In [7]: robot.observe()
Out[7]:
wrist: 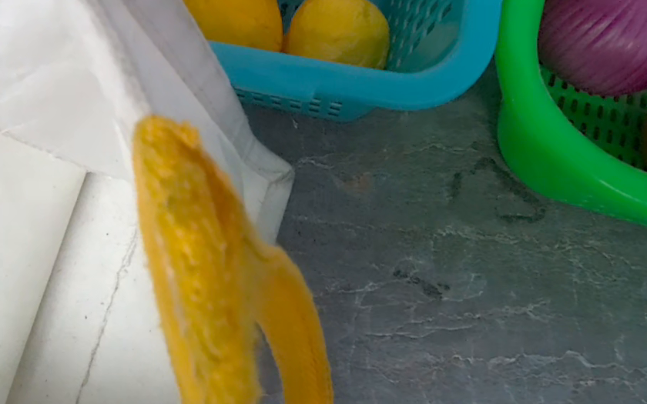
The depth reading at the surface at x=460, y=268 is 30.0 centimetres.
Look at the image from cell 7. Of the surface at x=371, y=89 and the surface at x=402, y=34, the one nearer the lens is the surface at x=371, y=89.
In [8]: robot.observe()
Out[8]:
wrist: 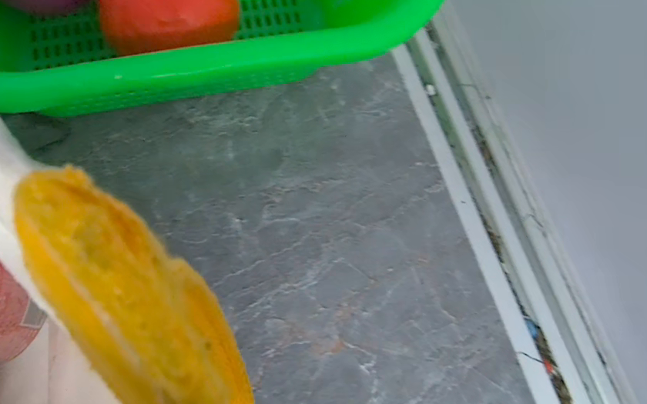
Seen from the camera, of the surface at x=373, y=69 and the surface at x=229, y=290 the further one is the surface at x=373, y=69.
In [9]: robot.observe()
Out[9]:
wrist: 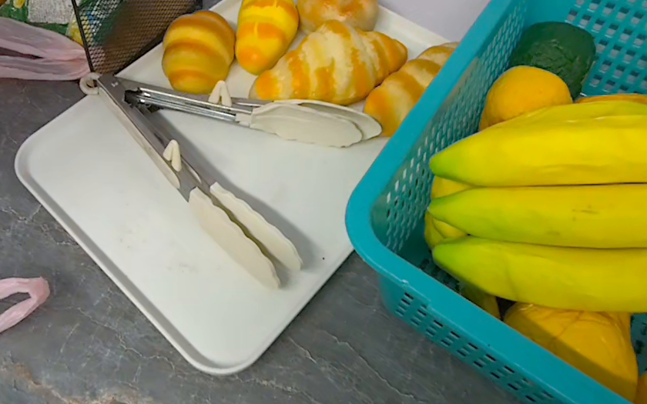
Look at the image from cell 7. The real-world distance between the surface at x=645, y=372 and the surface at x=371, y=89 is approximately 20.0 centimetres.
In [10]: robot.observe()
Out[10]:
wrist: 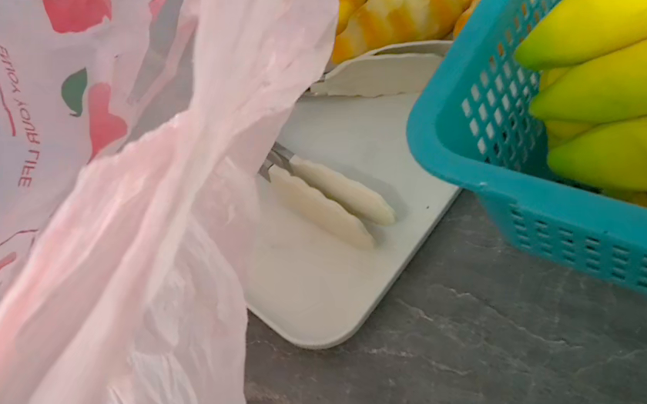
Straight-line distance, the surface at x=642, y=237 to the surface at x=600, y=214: 1.4 centimetres.
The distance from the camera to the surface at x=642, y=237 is 21.7 centimetres.
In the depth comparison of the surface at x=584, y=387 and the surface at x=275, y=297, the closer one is the surface at x=584, y=387.
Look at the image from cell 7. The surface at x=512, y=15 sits 22.7 centimetres from the camera.
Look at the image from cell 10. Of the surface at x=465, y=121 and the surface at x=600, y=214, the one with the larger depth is the surface at x=465, y=121.
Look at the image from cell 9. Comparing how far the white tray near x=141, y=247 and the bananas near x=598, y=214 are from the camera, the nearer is the bananas.
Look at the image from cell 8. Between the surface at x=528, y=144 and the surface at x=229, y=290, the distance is 23.5 centimetres.
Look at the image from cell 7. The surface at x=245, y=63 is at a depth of 20.3 centimetres.
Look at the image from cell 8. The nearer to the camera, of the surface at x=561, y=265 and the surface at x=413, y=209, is the surface at x=413, y=209.
